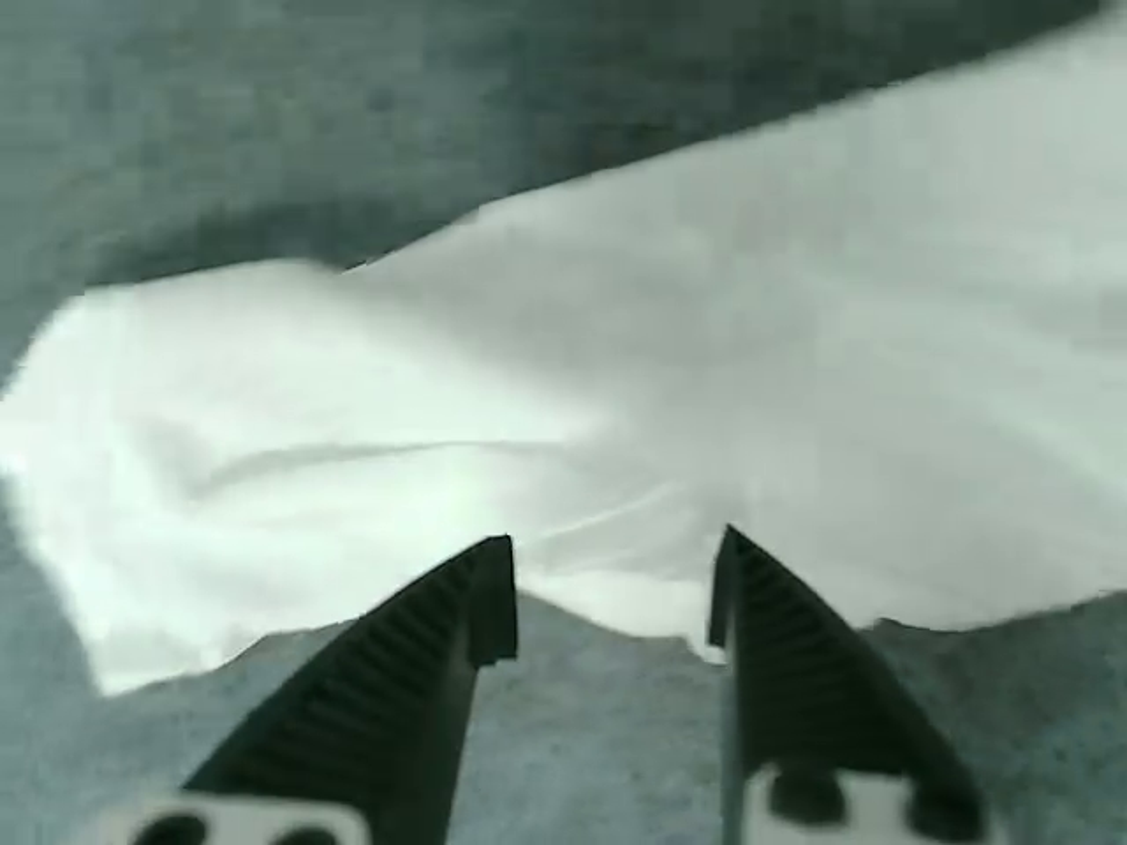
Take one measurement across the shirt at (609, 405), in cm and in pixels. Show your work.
Actual size ~ 12.3 cm
Endpoints: (549, 188), (673, 636)
Size in pixels = sqrt((673 - 549)**2 + (636 - 188)**2) = 465 px
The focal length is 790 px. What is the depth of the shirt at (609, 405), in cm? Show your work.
Depth = focal length * actual size / size in pixels = 790 * 12.3 / 465 = 20.9 cm
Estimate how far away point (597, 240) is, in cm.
19.0
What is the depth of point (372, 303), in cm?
19.6
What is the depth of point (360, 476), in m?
0.208
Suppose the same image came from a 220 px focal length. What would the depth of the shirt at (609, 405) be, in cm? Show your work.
Depth = focal length * actual size / size in pixels = 220 * 12.3 / 465 = 5.8 cm
